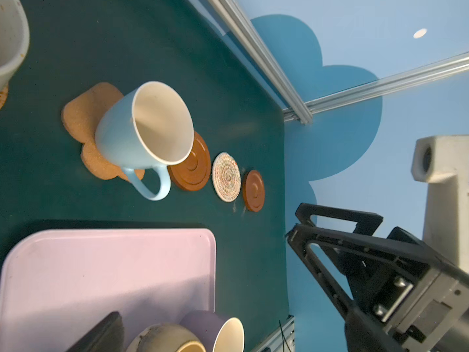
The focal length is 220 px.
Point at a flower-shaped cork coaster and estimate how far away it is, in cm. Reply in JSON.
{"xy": [84, 110], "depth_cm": 26.4}
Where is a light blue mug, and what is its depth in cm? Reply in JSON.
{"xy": [160, 142], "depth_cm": 28.0}
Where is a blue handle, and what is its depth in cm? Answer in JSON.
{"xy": [160, 169], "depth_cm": 24.5}
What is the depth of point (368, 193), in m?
0.700
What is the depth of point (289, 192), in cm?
82.2
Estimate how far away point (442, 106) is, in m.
0.614
